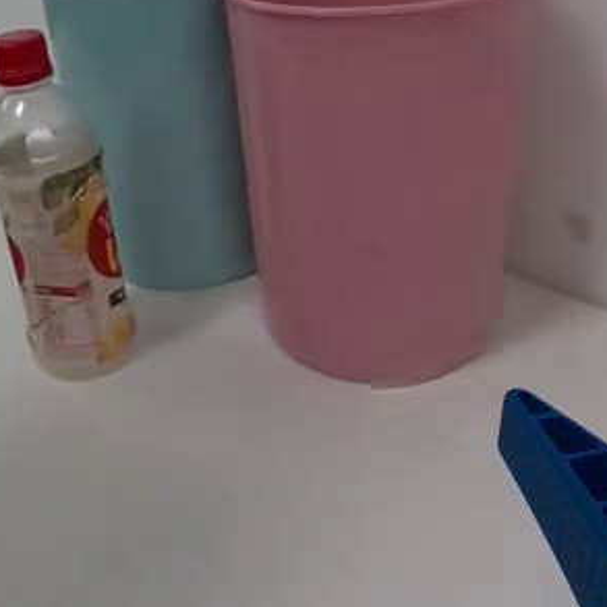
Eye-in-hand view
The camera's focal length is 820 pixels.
* **the bottle breadth:** 0.060 meters.
* **the bottle estimated length:** 0.208 meters.
* **which nearer the pink bin at [373, 146] or the blue bin at [158, 106]:** The pink bin.
* **the blue bin at [158, 106] distance from the bottle at [59, 239]:** 0.108 meters.
